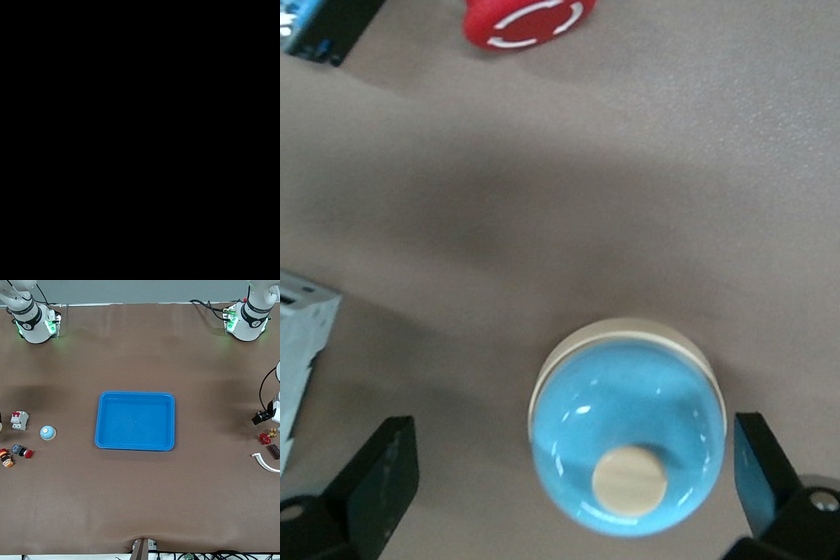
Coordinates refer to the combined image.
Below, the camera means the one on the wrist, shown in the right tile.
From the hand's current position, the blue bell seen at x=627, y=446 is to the right.
